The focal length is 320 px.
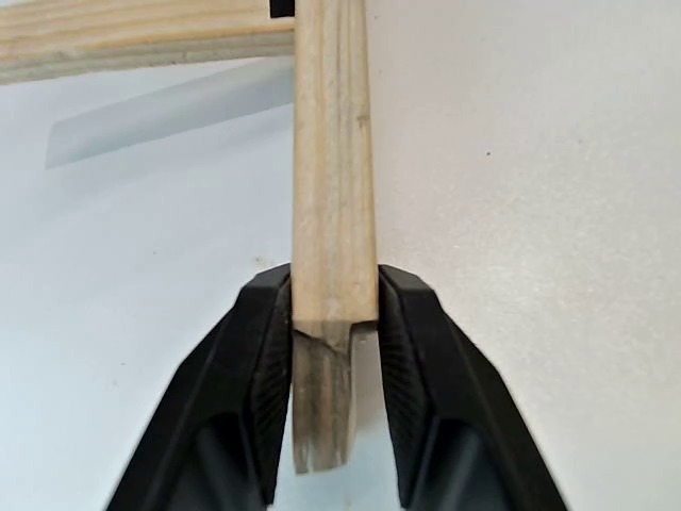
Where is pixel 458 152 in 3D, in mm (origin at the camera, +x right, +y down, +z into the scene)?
(45, -42, 122)

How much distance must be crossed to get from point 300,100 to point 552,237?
0.095 metres

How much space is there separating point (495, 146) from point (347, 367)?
0.323 feet

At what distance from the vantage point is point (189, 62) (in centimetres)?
12.5

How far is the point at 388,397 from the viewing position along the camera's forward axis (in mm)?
74

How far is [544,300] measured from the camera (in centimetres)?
10.7

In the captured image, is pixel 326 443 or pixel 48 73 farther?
pixel 48 73

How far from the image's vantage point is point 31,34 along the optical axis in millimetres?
117

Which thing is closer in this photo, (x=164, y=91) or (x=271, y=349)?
(x=271, y=349)

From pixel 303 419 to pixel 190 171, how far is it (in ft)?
0.355

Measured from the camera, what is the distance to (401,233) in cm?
11.8

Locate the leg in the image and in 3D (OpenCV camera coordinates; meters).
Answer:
(332, 181), at (-0.002, -0.023, 0.089)

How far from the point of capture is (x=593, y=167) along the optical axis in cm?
11.5

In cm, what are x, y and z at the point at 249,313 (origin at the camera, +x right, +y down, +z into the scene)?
(-1.9, 1.1, 6.9)

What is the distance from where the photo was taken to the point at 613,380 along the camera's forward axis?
9.9cm

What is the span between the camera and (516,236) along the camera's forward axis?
11.3 cm

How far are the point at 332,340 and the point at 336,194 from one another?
0.039m

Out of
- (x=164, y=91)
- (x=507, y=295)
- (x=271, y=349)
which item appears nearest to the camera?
(x=271, y=349)
